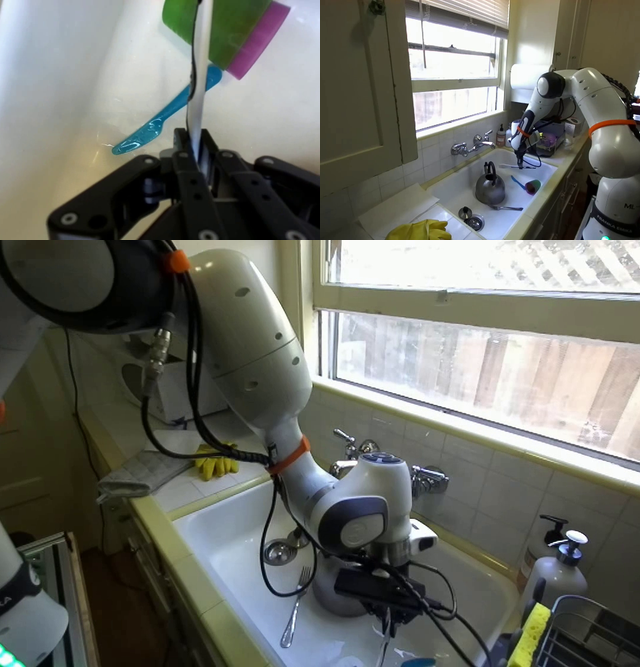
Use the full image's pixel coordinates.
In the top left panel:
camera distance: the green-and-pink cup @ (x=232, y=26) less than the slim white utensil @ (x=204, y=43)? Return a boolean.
False
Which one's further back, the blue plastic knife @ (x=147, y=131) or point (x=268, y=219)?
The blue plastic knife @ (x=147, y=131)
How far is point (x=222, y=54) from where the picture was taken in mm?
About 231 mm
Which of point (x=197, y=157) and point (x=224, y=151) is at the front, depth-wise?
Point (x=224, y=151)
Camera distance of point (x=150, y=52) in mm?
About 296 mm
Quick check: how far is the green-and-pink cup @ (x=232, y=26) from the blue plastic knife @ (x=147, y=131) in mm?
About 162 mm
